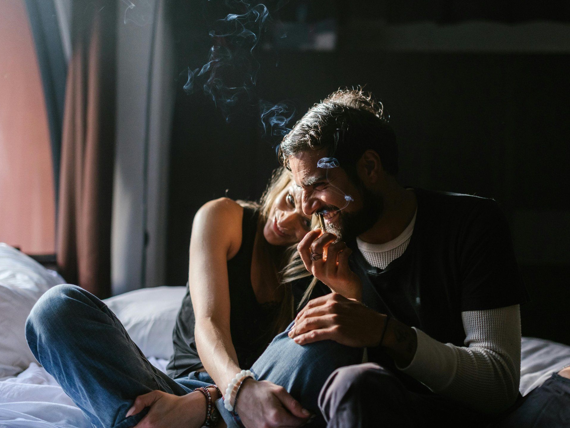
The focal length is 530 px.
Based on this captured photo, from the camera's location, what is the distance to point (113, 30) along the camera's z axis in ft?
8.89

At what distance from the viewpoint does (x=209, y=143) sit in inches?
129

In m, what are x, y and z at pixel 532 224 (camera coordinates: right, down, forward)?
(1.49, 0.06, 3.15)

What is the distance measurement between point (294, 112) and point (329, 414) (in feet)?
8.29

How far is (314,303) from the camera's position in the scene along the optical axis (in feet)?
3.15

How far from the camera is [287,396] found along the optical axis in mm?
910

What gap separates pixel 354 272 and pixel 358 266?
0.9 inches

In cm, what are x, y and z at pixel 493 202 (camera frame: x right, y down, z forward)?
(47, -3, 118)

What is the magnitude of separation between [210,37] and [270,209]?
1.45m

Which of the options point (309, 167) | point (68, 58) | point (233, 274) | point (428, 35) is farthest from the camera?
point (428, 35)

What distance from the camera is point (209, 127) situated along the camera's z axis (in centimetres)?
327

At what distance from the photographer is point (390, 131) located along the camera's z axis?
132 cm

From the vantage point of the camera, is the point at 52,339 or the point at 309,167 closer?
the point at 52,339

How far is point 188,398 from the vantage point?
105 cm

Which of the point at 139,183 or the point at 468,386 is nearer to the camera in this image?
the point at 468,386

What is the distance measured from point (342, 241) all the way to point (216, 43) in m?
1.26

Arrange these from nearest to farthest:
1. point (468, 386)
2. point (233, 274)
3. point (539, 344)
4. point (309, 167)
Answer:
1. point (468, 386)
2. point (309, 167)
3. point (233, 274)
4. point (539, 344)

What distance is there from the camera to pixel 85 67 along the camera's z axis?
2.56 meters

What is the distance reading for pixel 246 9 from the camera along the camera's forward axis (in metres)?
2.05

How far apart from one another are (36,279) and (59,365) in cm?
96

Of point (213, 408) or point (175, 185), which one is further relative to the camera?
point (175, 185)

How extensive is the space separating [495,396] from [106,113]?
218 cm

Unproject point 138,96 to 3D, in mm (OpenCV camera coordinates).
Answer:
(-798, -641, 2984)
